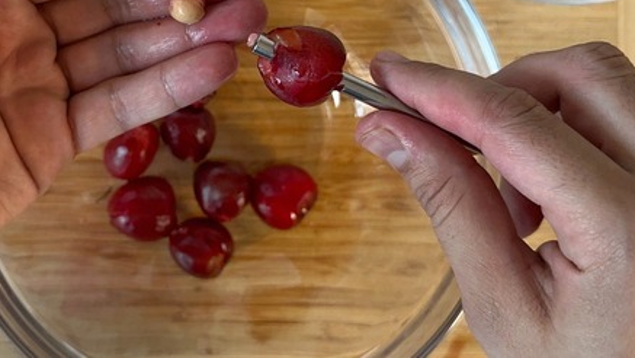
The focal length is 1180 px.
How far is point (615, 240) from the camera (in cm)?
31.6
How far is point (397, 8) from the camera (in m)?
0.460
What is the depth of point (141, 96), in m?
0.420
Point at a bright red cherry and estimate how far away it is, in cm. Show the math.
Position in the image: (302, 64)
Edges: (263, 79), (345, 51)
Apparent size = √((345 - 263)² + (79 - 51)²) = 87 px
Physical size ≈ 2.7 cm
Depth = focal length · physical size / apparent size = 1180 · 2.7 / 87 = 36.6 cm
